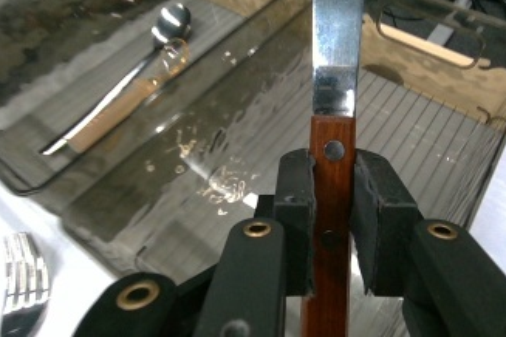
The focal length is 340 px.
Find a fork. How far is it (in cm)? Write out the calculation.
Pixel: (27, 271)
Edges: (6, 283), (51, 286)
Size in pixels = sqrt((51 - 6)^2 + (286 - 283)^2) = 45 px
Physical size: about 2.9 cm
Distance from the camera = focal length * physical size / size in pixels = 340 * 2.9 / 45 = 21.9 cm
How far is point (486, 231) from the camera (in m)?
0.224
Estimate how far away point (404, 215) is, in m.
0.070
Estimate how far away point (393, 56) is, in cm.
29.0
